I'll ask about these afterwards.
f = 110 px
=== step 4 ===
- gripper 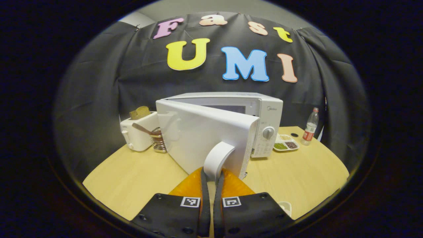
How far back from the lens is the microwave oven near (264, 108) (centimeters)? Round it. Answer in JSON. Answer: {"result_cm": 31}
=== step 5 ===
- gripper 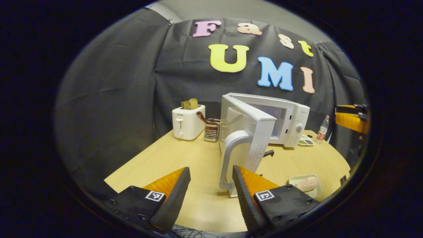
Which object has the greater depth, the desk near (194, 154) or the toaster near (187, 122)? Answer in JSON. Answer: {"result": "toaster"}
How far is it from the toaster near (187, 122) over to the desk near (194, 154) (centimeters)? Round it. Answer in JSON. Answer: {"result_cm": 18}
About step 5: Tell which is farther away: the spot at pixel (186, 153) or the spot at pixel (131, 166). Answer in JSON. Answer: {"result": "spot at pixel (186, 153)"}
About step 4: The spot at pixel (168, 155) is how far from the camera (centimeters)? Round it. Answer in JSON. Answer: {"result_cm": 43}
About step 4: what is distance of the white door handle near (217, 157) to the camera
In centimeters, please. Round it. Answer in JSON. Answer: {"result_cm": 11}
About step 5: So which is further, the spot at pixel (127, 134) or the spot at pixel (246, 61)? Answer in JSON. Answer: {"result": "spot at pixel (246, 61)"}
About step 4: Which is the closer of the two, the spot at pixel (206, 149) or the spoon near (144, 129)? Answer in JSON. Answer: {"result": "spot at pixel (206, 149)"}
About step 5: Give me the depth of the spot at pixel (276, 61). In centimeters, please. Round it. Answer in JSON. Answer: {"result_cm": 68}
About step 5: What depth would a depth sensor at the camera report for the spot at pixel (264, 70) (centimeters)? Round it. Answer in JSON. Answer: {"result_cm": 74}
